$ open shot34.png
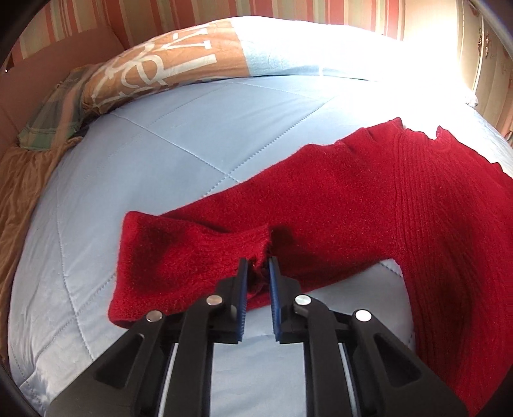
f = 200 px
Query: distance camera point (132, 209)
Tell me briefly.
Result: The camera is 20.1 centimeters from point (132, 209).
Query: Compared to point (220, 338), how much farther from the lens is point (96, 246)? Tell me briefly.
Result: That's about 11.0 centimeters.
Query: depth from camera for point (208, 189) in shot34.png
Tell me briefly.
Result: That's 21.0 centimeters.
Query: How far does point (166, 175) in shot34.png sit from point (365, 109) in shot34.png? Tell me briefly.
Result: About 35.7 centimeters.
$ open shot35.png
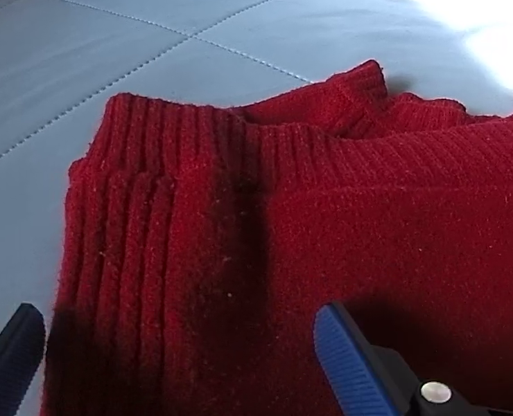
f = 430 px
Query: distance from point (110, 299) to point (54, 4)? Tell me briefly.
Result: Looks like 36.8 centimeters.
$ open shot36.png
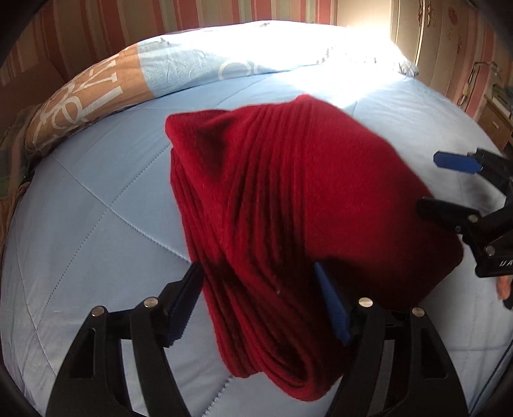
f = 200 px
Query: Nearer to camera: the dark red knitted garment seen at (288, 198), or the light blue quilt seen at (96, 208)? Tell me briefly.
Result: The dark red knitted garment is nearer.
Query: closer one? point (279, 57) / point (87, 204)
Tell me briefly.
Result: Closer: point (87, 204)
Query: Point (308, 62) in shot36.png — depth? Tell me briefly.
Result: Approximately 47.3 centimeters.
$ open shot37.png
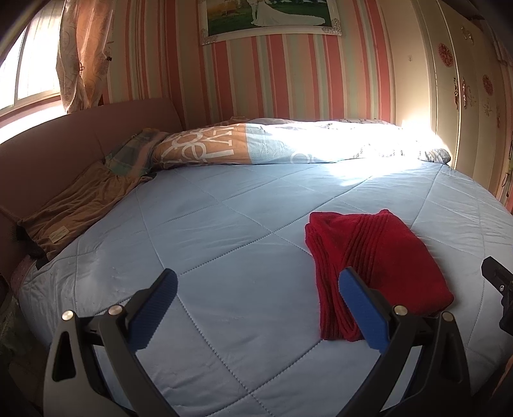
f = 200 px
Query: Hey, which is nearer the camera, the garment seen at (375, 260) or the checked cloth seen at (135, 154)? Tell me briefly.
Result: The nearer one is the garment.
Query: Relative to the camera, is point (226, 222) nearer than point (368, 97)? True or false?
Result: True.
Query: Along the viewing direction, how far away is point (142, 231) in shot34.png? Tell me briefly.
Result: It's 14.3 centimeters away.
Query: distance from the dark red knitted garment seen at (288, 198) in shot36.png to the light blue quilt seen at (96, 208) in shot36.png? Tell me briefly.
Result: Estimated: 27.2 centimeters.
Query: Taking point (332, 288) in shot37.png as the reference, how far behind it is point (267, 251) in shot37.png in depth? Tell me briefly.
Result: 13.5 centimeters, approximately.
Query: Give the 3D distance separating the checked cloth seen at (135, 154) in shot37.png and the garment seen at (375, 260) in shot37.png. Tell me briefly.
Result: About 129.4 centimeters apart.
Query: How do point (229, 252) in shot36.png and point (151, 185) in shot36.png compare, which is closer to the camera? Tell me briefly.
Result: Point (229, 252) in shot36.png, it seems.
